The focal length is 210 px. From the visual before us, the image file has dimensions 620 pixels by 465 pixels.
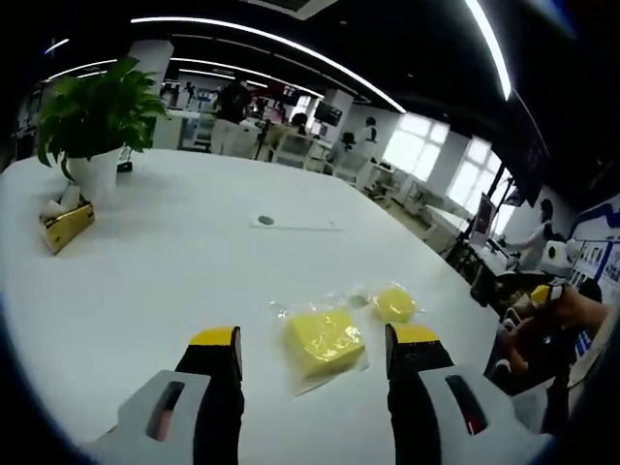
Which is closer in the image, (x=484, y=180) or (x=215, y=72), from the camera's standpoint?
(x=484, y=180)

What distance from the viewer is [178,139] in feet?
7.199

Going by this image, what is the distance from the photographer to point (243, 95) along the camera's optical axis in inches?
82.22

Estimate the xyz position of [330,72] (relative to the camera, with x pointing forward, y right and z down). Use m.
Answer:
(4.362, 0.460, -4.417)

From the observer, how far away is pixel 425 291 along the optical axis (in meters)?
0.486

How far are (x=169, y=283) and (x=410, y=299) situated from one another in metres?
0.428

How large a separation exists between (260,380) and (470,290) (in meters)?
0.776

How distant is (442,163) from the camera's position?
13.567ft

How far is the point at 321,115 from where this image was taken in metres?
3.275

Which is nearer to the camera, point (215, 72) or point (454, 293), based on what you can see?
point (454, 293)

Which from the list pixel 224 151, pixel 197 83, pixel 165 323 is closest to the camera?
pixel 165 323

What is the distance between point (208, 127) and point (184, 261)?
2804 mm

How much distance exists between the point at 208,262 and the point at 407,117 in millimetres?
6289

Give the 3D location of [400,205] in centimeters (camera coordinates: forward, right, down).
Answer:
(494.3, 223.0, -70.0)

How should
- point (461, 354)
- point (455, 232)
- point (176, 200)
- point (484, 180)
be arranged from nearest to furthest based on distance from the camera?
1. point (461, 354)
2. point (176, 200)
3. point (455, 232)
4. point (484, 180)

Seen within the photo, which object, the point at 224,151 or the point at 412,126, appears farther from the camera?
the point at 412,126

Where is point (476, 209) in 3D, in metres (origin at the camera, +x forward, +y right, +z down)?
(3.520, 3.623, -0.520)

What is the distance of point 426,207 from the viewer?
2093mm

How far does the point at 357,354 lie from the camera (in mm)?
238

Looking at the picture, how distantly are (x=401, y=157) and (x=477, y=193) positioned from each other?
7.596 ft

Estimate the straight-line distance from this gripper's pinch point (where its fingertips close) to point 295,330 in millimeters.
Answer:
122

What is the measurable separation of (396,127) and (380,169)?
6.008 ft

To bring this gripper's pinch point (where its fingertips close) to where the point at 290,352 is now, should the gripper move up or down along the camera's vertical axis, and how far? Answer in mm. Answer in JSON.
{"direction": "down", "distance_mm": 105}

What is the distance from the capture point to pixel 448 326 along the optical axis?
0.378 meters

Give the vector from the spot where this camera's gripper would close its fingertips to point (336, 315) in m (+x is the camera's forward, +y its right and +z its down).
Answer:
(0.145, 0.034, 0.064)

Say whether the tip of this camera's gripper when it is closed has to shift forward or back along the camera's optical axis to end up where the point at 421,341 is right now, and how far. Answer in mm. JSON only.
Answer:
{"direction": "back", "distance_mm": 56}

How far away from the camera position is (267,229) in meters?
0.471
